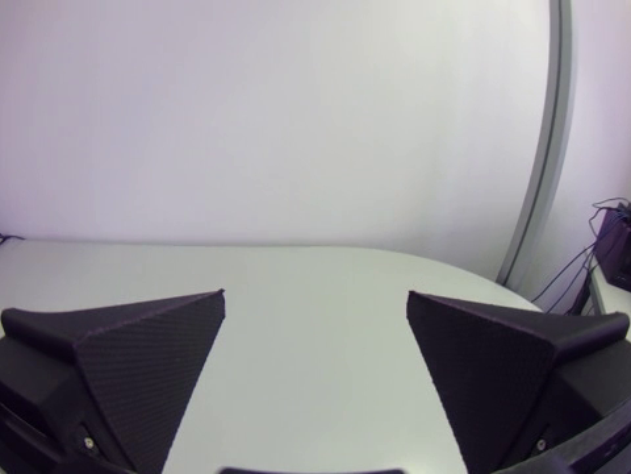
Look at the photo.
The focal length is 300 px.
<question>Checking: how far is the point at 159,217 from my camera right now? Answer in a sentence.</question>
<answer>The distance from the camera to the point at 159,217 comes out to 68.0cm.</answer>
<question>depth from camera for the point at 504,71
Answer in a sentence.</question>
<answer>Relative to the camera, the point at 504,71 sits at a depth of 59.7cm.</answer>
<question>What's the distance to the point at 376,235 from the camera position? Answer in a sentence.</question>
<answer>The distance from the camera to the point at 376,235 is 78.4cm.</answer>
